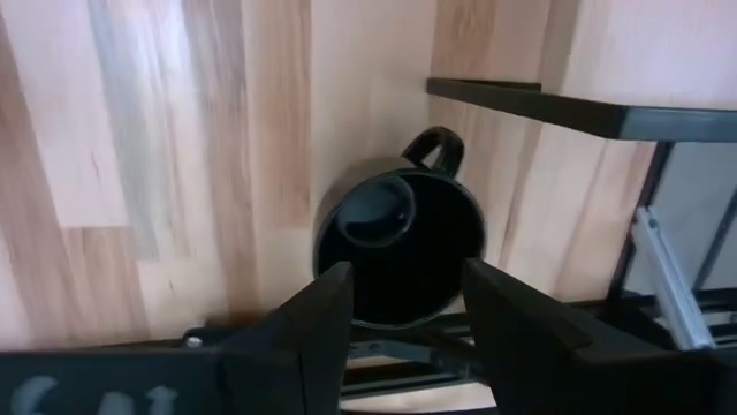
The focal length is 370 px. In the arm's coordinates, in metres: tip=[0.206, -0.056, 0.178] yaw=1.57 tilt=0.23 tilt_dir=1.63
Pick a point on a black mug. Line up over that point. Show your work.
Black mug: pixel (400, 217)
Where the gripper would land: (329, 156)
Gap right in the picture ≈ 0.056 m
Gap up in the picture ≈ -0.053 m
Picture right, in the arm's axes = (cos(yaw), sin(yaw)) = (cos(1.57), sin(1.57)) = (0.001, 1.000)
Picture up, in the arm's axes = (-sin(yaw), cos(yaw)) = (-1.000, 0.001)
Move = gap right · picture right + gap up · picture up = 0.056 · (0.001, 1.000) + (-0.053) · (-1.000, 0.001) = (0.053, 0.056) m
Target = tip + move = (0.206, -0.056) + (0.053, 0.056) = (0.259, 0.000) m
Distance to move = √(0.053² + 0.056²) = 0.077 m
Lined up already (within 0.02 m)? 0.077 ≥ 0.02, so no
